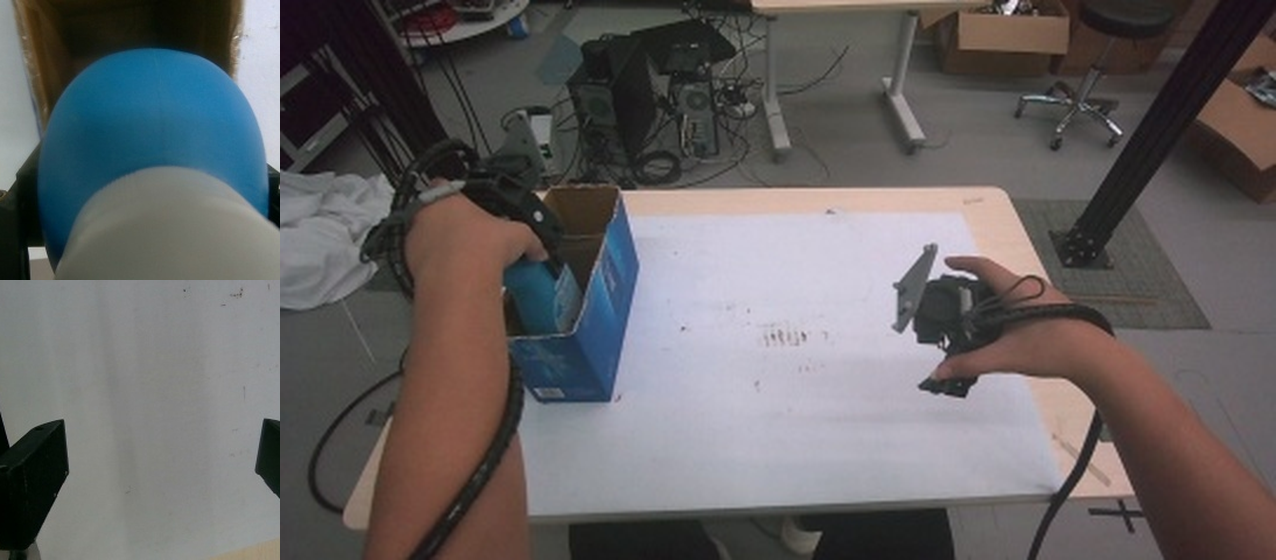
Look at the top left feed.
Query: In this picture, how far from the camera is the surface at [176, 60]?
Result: 88 millimetres
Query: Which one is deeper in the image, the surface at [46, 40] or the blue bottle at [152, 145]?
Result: The surface at [46, 40]
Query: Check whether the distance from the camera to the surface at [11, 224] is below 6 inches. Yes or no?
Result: Yes
